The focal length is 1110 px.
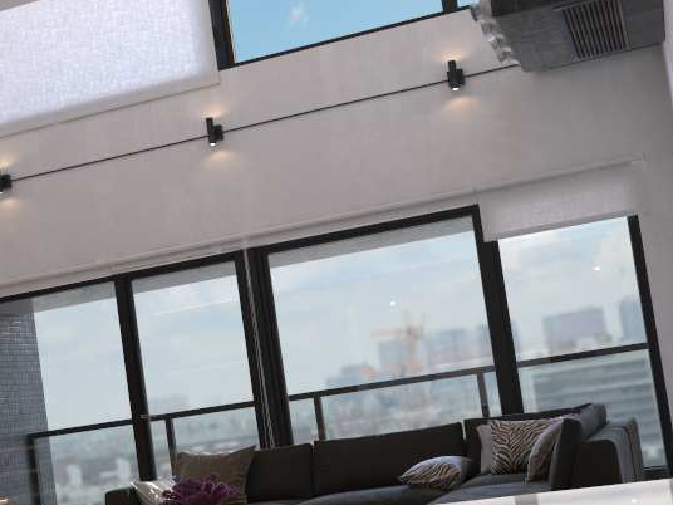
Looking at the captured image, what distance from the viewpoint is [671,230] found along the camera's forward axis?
683cm

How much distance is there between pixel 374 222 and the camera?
7403mm

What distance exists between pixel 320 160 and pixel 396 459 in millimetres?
2117

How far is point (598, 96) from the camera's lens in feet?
23.1

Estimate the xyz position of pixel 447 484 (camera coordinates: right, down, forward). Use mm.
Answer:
(613, 1275, 6067)

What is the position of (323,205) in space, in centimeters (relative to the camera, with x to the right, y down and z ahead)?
(-9, -31, 752)

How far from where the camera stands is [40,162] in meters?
8.20

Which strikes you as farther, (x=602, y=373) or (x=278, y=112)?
(x=278, y=112)

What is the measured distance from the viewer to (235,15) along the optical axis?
7.91 meters

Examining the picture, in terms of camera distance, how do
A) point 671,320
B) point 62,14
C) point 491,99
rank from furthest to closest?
point 62,14 → point 491,99 → point 671,320

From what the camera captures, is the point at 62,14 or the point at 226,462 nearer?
the point at 226,462

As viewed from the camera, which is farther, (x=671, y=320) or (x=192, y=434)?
(x=192, y=434)

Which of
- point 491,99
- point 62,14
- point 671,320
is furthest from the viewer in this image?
point 62,14

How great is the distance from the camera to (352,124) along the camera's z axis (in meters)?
7.51

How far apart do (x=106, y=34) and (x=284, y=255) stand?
2097 mm

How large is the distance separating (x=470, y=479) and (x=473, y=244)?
1557 millimetres

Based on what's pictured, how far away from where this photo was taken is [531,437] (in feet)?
20.0

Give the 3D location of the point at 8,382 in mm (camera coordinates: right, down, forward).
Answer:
(-2443, 965, 8199)

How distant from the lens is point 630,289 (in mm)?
6951

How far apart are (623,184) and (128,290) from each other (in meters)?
3.48

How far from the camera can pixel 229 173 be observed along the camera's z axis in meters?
7.74

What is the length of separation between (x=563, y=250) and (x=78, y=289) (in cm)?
347

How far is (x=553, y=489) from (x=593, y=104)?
3068mm
